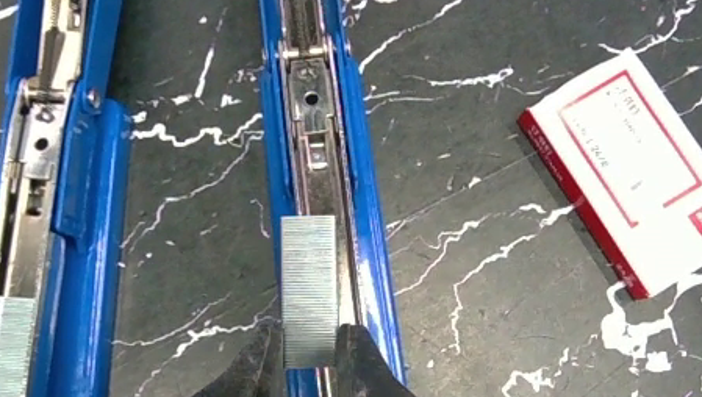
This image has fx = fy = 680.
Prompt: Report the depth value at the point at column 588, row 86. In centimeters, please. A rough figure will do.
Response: 21

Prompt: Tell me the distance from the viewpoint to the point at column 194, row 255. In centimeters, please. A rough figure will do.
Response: 21

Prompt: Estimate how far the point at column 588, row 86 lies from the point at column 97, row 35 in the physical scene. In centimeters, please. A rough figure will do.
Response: 15

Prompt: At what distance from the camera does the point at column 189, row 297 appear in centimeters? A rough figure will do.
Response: 21

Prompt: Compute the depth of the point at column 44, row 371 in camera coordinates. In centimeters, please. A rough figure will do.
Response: 18

